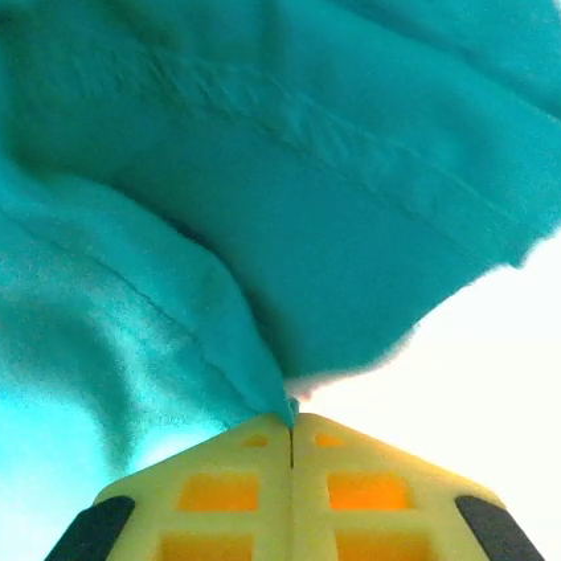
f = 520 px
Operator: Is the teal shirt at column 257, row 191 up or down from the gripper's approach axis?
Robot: Up
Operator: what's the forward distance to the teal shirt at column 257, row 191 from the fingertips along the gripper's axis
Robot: 0.5 inches
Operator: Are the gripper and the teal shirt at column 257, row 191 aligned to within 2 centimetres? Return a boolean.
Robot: False
